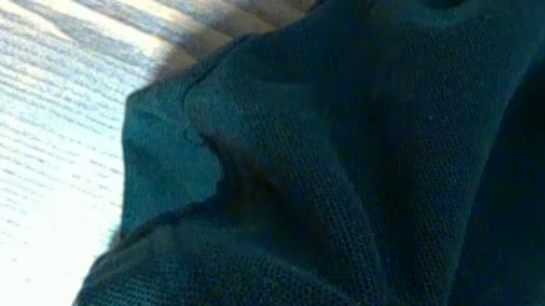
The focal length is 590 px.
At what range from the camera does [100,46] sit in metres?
0.206

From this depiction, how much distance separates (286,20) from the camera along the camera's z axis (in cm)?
19.5

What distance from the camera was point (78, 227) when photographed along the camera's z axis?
0.221 meters

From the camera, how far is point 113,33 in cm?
20.4

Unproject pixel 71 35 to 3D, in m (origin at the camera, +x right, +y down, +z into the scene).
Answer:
(-0.065, -0.039, 0.206)

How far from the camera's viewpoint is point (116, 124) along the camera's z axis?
21.1cm

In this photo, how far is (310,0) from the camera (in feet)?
0.630

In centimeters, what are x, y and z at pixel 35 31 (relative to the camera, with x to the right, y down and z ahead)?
(-7.6, -4.0, 20.8)

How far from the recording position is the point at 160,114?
0.196m

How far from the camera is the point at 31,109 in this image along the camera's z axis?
21.4 cm

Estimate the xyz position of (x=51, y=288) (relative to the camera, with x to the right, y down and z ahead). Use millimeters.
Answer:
(-77, 48, 228)

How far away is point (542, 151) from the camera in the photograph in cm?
18.6
